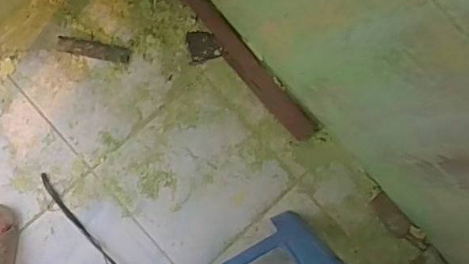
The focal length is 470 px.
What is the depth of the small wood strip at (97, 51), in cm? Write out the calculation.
Endpoints: (57, 42), (130, 57)
Actual size ≈ 15.1 cm
Size in pixels = √((130 - 57)² + (57 - 42)²) = 75 px
Distance = focal length × actual size / size in pixels = 470 × 15.1 / 75 = 94.6 cm
